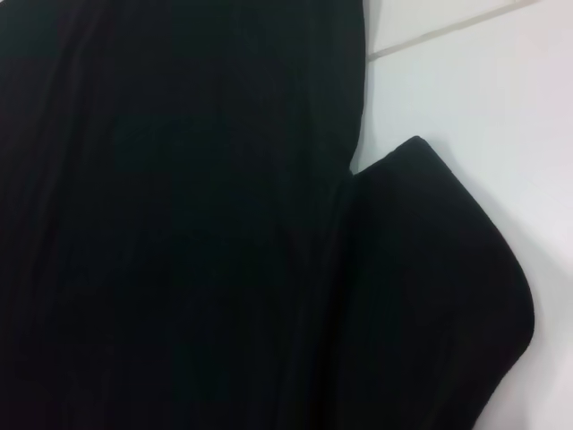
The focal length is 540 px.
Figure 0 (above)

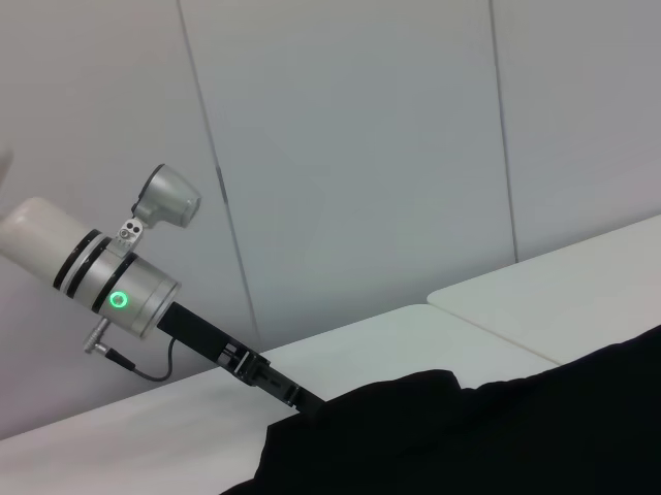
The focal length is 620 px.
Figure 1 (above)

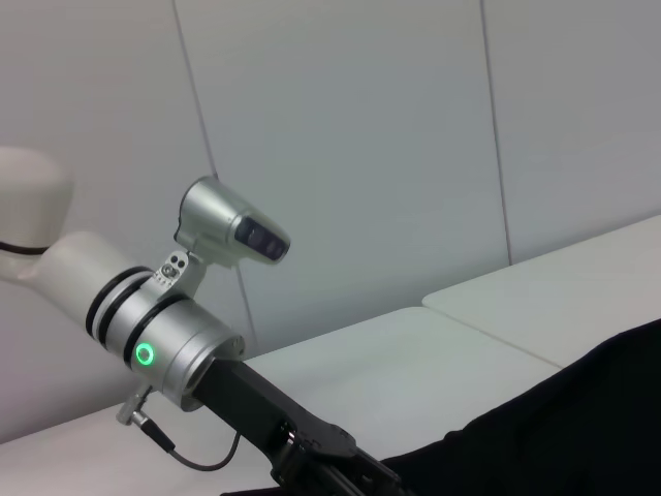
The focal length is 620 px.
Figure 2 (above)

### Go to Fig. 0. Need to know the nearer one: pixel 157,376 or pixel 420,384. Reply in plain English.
Pixel 420,384 is nearer the lens.

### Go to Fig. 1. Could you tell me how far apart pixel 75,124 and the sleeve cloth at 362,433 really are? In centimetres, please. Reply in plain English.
Best guess: 44.2 cm.

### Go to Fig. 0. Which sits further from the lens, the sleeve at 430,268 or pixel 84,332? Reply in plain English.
Pixel 84,332 is deeper.

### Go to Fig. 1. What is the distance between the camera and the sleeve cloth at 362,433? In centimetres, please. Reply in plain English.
It's 53.0 cm away.

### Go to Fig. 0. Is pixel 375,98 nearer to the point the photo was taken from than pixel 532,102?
no

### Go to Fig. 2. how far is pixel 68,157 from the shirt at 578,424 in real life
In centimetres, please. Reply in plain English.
They're about 57.1 cm apart.

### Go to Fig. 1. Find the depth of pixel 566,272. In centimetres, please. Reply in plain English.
80.9 cm.

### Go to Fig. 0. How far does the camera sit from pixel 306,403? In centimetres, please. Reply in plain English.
Depth: 23.4 cm.

